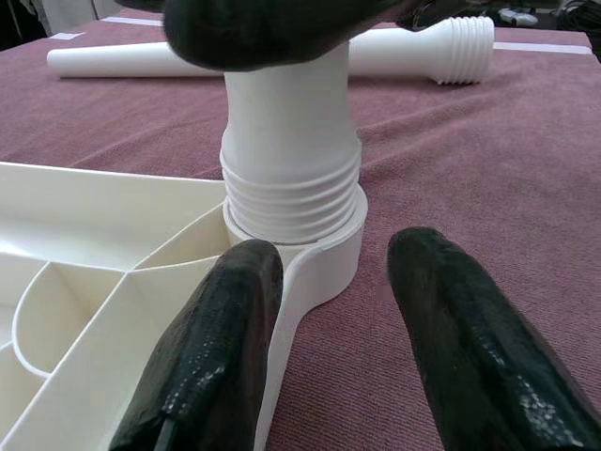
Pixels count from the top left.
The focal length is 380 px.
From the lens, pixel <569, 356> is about 15.6 cm away.
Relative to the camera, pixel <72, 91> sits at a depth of 42.3 cm.
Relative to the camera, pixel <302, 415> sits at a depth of 14.5 cm.
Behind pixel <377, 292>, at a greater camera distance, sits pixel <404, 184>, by 6.8 cm.
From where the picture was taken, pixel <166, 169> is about 28.4 cm away.
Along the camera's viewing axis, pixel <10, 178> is 22.4 cm out.
